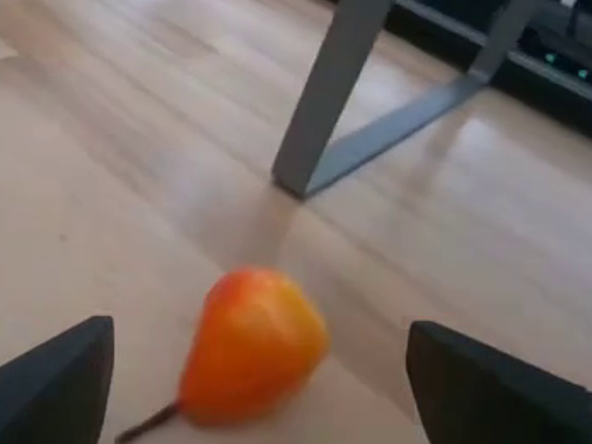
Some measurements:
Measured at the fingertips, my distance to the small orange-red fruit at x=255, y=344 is 0.8 cm.
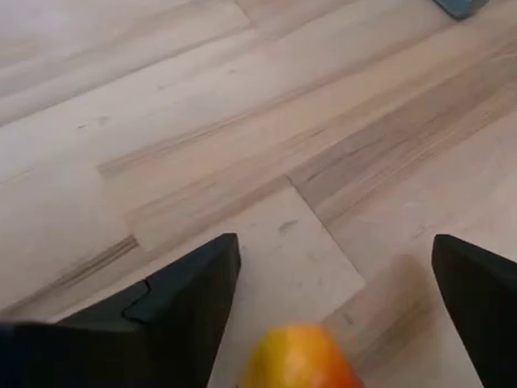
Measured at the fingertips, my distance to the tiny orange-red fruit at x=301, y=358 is 3.1 cm.
